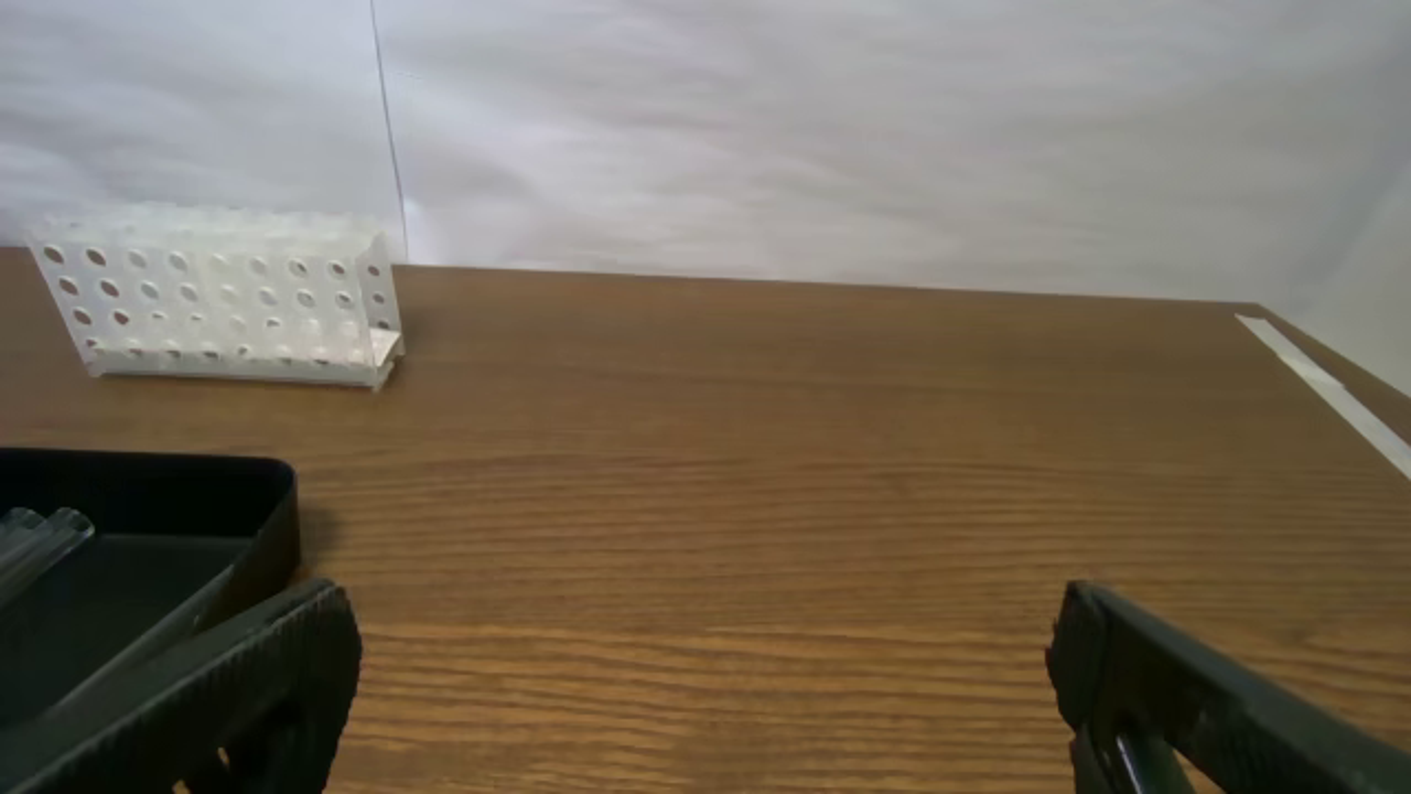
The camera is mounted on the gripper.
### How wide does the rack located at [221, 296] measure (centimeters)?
Just about 10.0 cm.

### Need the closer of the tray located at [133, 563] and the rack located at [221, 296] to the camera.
The tray, I think.

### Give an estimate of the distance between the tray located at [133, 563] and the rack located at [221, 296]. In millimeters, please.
Just about 173 mm.

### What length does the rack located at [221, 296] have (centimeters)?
It comes to about 19.2 cm.

